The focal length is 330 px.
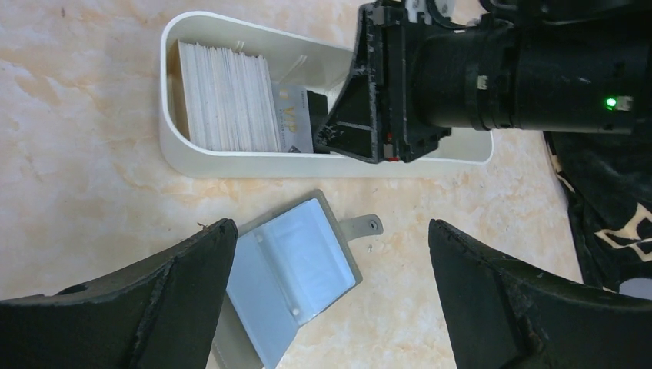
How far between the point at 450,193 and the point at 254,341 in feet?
1.027

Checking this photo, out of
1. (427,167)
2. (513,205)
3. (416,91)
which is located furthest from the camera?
(513,205)

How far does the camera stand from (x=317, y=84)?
0.351 meters

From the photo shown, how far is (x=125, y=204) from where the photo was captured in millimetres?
248

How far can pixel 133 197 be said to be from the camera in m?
0.251

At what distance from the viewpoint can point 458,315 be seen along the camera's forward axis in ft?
0.371

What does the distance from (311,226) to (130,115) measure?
17.7 centimetres

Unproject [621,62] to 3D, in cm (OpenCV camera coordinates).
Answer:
(12.0, -5.0, 13.6)

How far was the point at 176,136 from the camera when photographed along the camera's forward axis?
0.201 meters

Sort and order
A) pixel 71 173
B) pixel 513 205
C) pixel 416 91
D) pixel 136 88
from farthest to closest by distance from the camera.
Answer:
1. pixel 513 205
2. pixel 136 88
3. pixel 71 173
4. pixel 416 91

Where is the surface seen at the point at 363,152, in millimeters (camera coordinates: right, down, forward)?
(23, -23, 244)

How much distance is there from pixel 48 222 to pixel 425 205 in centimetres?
36.2

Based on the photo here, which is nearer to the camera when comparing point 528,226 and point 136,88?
point 136,88

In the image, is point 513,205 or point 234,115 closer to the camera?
point 234,115

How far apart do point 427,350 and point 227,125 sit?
12.53 inches

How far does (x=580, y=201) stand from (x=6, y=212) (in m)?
0.750

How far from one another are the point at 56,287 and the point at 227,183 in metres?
0.136

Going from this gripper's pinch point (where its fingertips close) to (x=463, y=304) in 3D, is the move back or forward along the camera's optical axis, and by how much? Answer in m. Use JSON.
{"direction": "back", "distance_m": 0.039}

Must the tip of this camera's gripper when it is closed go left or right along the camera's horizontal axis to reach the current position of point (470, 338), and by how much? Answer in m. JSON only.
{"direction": "right", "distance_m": 0.044}

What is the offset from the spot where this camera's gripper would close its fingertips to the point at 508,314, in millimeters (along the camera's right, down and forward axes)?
(44, 13, -67)

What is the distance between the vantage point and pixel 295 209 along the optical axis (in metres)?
0.310

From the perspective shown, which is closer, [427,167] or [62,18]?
[62,18]

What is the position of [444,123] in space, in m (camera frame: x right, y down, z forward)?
(0.069, -0.038, 0.204)

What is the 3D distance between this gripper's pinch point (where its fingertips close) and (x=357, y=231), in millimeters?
203

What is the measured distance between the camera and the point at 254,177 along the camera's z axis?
0.290 meters

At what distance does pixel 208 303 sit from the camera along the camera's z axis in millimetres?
116

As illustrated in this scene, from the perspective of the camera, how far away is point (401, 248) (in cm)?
37.8
